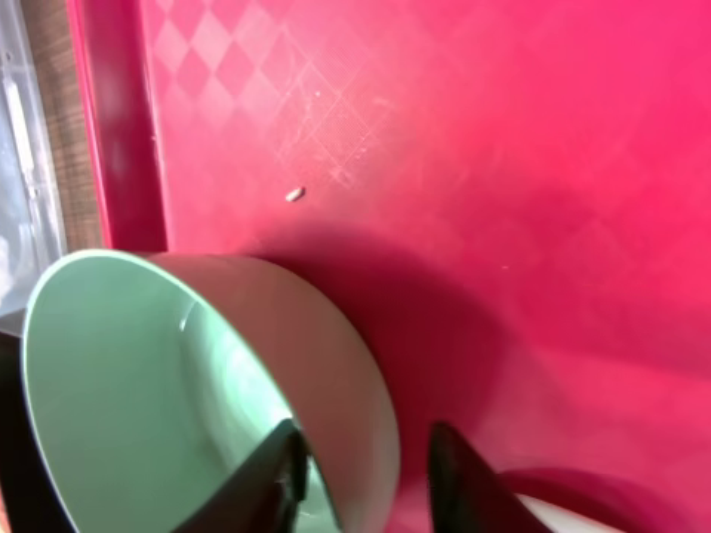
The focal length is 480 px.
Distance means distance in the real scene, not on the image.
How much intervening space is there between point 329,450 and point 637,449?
6.8cm

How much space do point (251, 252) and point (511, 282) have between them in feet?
0.261

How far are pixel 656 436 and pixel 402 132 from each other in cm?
8.8

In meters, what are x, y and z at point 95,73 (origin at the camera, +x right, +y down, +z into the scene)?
(-0.081, -0.060, 0.150)

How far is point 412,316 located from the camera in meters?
0.125

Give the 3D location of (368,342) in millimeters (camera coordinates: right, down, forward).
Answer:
(4, 21, 134)

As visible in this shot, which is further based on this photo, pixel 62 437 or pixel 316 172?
pixel 62 437

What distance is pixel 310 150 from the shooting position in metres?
0.130

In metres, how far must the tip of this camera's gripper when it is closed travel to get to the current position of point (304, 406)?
0.014

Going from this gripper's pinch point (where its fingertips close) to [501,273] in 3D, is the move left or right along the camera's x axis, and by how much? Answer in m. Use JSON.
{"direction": "right", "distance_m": 0.032}

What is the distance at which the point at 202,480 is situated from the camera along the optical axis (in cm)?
17.6

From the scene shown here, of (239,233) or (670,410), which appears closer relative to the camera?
(670,410)

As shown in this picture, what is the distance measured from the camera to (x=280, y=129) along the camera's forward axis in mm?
134

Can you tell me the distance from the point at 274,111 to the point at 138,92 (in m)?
0.054

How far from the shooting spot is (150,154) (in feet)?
0.531

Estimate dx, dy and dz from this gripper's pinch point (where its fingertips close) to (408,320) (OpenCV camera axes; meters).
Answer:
(0.012, -0.020, 0.031)

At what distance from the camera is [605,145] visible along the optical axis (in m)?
0.093

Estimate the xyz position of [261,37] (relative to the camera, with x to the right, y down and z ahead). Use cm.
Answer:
(-2.5, -6.2, 13.0)

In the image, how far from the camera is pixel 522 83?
3.87 inches

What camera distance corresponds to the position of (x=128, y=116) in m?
0.156

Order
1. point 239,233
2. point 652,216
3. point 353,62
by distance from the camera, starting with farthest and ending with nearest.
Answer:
point 239,233 > point 353,62 > point 652,216

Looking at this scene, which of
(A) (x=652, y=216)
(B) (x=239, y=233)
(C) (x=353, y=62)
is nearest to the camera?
(A) (x=652, y=216)

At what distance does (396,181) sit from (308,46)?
42mm

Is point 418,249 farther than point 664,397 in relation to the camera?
Yes

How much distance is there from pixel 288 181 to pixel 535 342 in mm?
78

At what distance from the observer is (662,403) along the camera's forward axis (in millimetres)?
98

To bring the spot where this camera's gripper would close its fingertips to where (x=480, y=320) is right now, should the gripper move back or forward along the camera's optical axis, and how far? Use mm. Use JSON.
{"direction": "forward", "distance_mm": 21}
